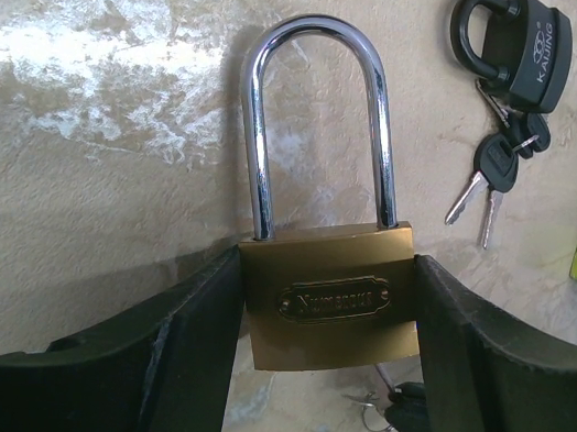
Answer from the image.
(1) Roughly how long would you say the brass padlock at pixel 329,289 is?
Solution: Roughly 11.4cm
(2) What's the actual width across the brass padlock at pixel 329,289?
Solution: Roughly 4.6cm
(3) which one is more distant the brass padlock at pixel 329,289 or the black padlock at pixel 523,66
Solution: The black padlock
(4) Could you work out the distance between the black padlock at pixel 523,66 and the key blade at pixel 476,185?
Solution: Roughly 6.8cm
